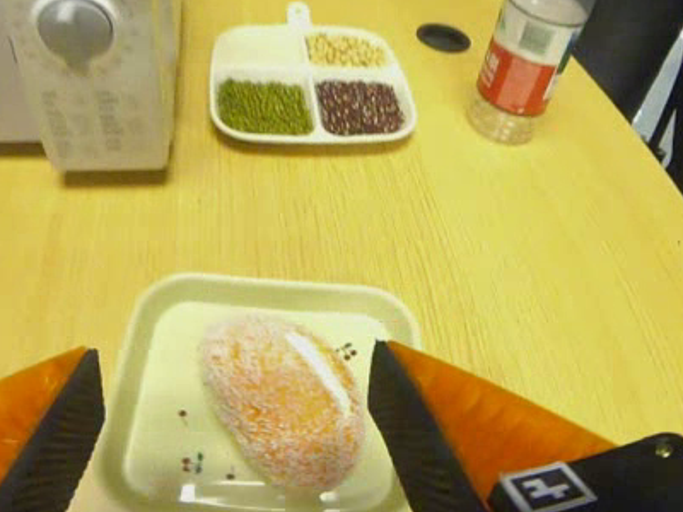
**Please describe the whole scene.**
A light wooden table holds a pale tray with an orange-and-white item on it, with the gripper's orange and black fingers on either side. Further back are a white divided dish with small beans or grains, a clear bottle with a red and white label, and part of a pale appliance with a knob.

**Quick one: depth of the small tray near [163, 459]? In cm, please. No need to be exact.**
25

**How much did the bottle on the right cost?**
I can't tell the bottle's price from the photo.

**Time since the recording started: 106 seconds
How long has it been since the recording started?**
It has been 106 seconds since the recording started.

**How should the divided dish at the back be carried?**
Keep it level so nothing spills.

